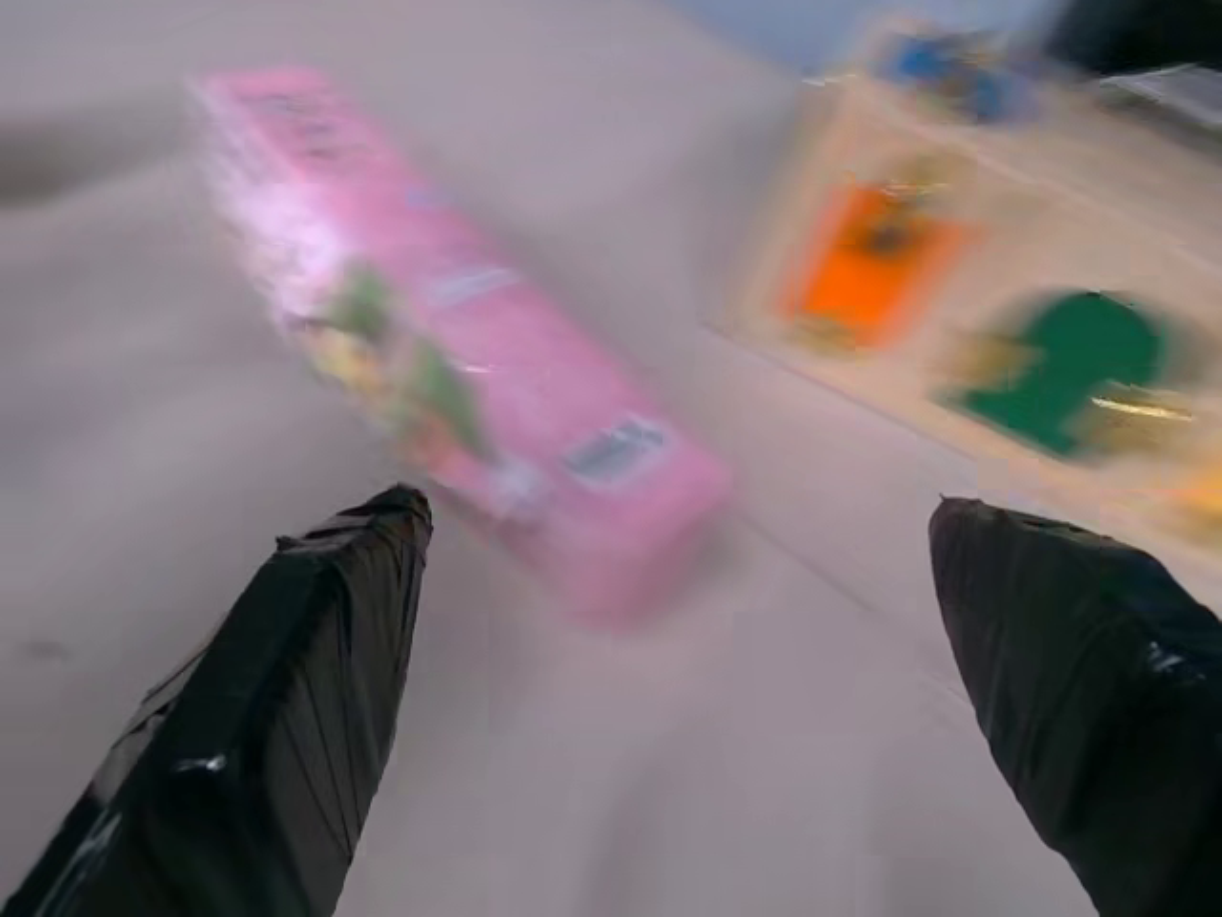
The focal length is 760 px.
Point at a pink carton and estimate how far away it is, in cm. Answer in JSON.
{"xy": [493, 396], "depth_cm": 22.5}
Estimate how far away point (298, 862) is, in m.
0.063
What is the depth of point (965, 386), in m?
0.311
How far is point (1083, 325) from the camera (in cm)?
27.3
